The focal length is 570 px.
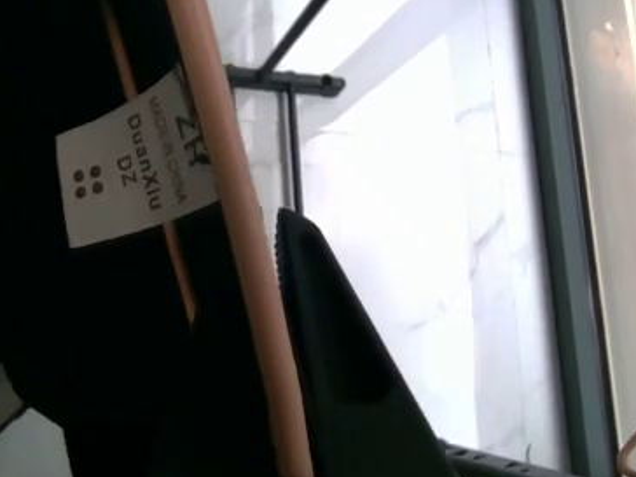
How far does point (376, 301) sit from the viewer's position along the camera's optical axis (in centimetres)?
128.2

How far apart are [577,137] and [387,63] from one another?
512 mm

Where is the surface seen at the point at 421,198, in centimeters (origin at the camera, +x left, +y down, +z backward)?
(-23.4, -9.4, -137.9)

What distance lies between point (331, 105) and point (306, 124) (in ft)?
0.264

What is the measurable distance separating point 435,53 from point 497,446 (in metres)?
0.933

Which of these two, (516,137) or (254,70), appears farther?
(516,137)

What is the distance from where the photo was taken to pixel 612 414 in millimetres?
1421

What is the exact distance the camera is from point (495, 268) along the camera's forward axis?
56.18 inches

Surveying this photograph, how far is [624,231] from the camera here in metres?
1.415

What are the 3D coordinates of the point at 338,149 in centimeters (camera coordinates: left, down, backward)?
(-4.1, -20.1, -131.0)

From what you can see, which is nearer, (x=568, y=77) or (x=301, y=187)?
(x=301, y=187)

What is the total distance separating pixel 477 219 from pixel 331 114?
1.421 feet

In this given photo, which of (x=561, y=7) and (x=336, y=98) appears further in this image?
(x=561, y=7)

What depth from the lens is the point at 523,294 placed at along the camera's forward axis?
56.90 inches

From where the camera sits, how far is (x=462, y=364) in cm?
134.6

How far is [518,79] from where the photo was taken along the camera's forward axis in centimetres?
155.5

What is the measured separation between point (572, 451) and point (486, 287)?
42.1 cm

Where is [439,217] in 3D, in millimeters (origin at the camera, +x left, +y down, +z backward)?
(-274, -49, -1389)

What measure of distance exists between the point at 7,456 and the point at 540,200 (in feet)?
4.340

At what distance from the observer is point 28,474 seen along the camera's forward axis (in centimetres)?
93.6

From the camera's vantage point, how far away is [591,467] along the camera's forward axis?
1.379 m
